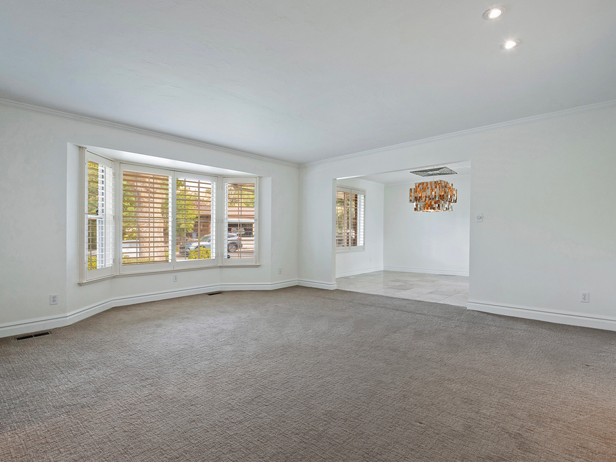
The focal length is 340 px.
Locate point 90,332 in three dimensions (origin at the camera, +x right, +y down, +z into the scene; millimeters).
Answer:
(-2529, 1185, 4085)

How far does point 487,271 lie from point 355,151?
3.05 metres

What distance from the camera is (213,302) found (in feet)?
18.8

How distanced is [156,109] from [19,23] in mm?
1734

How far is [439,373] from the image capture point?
2.79 meters

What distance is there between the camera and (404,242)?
396 inches

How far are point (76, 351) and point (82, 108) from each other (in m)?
2.83

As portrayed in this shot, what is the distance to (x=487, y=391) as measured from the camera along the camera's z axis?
2.45 metres

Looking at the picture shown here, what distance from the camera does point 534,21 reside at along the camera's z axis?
2401 mm

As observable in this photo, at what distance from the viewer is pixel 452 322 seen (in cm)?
433

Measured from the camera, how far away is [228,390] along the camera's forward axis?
2.54m

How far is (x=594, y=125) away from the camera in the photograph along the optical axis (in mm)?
3985

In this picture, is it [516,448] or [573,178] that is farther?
[573,178]

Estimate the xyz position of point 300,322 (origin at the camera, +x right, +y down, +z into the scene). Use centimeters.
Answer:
(-9, 118, 442)

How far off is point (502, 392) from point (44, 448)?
2889mm

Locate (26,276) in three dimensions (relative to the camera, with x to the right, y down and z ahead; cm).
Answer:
(-333, 55, 418)

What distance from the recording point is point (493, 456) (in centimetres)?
173

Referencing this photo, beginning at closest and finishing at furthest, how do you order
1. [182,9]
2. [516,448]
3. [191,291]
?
[516,448] < [182,9] < [191,291]

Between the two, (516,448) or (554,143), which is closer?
(516,448)

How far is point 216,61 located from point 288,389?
9.18 feet

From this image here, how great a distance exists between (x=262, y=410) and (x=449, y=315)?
3325 millimetres

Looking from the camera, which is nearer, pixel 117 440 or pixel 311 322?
pixel 117 440

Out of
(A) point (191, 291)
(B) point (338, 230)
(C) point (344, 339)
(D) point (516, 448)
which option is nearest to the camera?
(D) point (516, 448)
